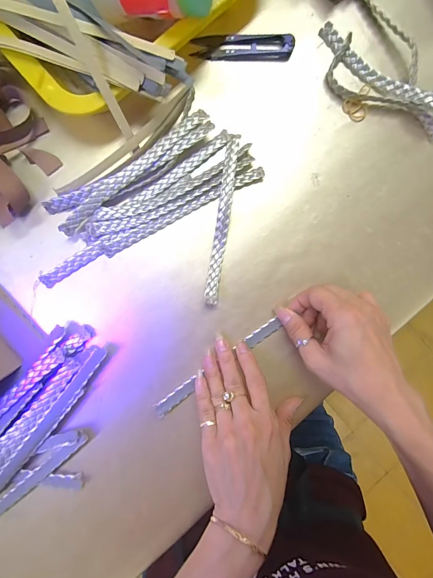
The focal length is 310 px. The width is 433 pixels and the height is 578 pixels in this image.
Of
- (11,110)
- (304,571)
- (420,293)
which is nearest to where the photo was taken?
(304,571)

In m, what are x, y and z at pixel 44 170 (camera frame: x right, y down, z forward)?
(-0.163, -0.112, 0.295)

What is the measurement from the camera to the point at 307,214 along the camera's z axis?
31.8cm

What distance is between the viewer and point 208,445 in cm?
26.7

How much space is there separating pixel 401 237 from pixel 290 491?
292 mm

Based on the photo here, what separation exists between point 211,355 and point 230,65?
11.40 inches

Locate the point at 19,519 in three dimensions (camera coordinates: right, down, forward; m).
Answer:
(-0.192, 0.225, 0.303)

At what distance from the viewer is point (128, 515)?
0.308 meters

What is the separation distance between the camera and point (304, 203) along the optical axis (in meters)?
0.317

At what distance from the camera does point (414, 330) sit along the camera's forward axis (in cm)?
105.2

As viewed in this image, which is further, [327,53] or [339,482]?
[339,482]

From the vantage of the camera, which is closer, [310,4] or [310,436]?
[310,4]

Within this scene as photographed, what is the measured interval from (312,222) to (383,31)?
0.207m

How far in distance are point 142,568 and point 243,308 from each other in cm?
27.8

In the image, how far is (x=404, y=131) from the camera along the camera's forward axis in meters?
0.323

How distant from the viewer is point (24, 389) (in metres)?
0.277

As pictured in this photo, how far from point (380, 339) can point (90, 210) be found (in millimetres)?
278

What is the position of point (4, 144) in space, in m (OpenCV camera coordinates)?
(-0.195, -0.133, 0.288)

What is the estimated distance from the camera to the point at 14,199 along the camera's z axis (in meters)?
0.273

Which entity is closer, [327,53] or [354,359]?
[354,359]

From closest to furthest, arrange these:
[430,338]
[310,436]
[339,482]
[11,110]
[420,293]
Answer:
[11,110], [420,293], [339,482], [310,436], [430,338]

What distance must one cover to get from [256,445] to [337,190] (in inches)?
10.07

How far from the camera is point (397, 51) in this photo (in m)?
0.316
